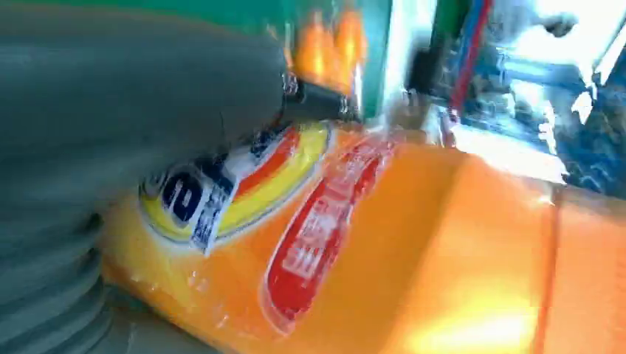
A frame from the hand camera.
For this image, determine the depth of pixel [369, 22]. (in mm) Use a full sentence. From the viewpoint of this photo, pixel [369, 22] is 669 millimeters away.
